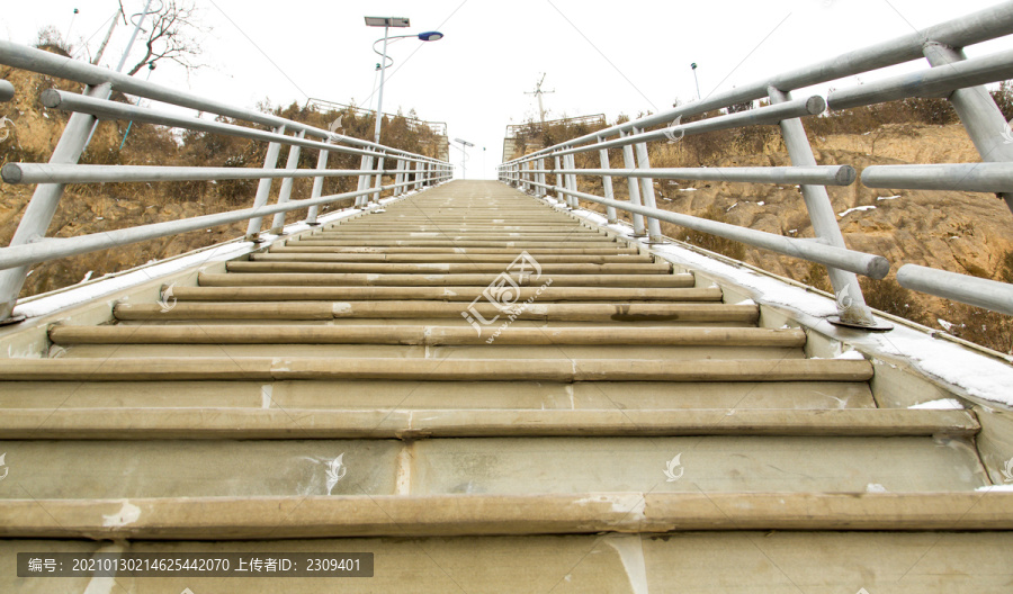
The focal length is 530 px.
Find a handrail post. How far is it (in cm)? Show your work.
Pixel: (824, 222)
Opposite edges: (772, 87), (860, 325)
Size in the image = sqrt((860 - 772)^2 + (325 - 87)^2) = 254 px
Physical size ≈ 117.9 cm
Depth = focal length * physical size / size in the image = 530 * 117.9 / 254 = 246.0 cm
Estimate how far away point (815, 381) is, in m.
2.23
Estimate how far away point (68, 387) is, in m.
2.17
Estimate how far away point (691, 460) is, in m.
1.89
